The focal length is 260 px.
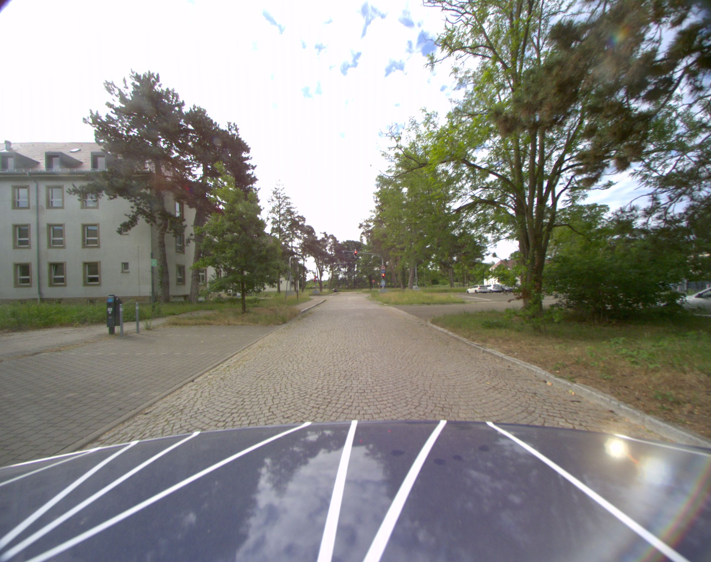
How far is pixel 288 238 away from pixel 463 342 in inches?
2064

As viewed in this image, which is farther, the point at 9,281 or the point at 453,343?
the point at 9,281

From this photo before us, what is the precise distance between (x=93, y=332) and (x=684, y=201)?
1886cm

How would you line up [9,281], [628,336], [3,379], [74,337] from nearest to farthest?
1. [3,379]
2. [628,336]
3. [74,337]
4. [9,281]

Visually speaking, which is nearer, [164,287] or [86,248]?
[164,287]

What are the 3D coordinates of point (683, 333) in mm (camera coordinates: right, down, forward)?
(8922, 1423, 7131)

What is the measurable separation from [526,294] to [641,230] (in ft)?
10.7

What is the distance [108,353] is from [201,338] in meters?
2.54

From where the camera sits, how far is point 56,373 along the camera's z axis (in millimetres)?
5510

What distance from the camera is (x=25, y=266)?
23750mm

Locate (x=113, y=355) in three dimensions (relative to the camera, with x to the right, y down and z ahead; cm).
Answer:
(-649, 201, 698)

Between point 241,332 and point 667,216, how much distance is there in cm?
1336

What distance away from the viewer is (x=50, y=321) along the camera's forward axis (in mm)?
10574

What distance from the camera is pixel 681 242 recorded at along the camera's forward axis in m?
7.66

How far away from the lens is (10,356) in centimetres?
664

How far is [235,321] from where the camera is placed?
1214 cm

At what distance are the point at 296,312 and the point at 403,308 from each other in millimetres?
8742

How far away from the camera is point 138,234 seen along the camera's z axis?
78.3 ft

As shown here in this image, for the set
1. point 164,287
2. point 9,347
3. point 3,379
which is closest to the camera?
point 3,379

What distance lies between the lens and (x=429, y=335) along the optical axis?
8940 millimetres

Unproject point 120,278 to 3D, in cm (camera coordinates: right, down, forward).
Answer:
(-2128, -21, 2376)

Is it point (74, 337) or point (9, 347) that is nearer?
point (9, 347)

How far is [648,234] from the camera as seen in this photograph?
22.3ft
